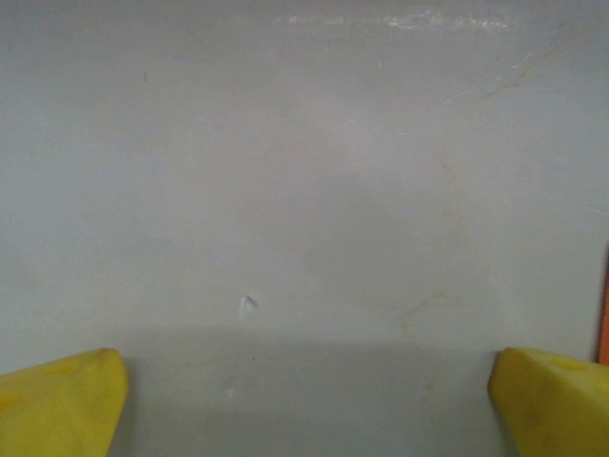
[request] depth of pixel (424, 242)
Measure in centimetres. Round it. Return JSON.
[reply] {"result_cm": 9}
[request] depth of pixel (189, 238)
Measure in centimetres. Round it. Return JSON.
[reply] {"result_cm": 10}
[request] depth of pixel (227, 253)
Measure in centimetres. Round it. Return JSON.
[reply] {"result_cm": 10}
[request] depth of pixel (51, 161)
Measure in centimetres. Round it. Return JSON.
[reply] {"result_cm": 10}
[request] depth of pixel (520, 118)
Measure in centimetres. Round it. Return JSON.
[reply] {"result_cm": 9}
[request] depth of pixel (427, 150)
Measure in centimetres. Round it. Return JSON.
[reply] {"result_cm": 9}
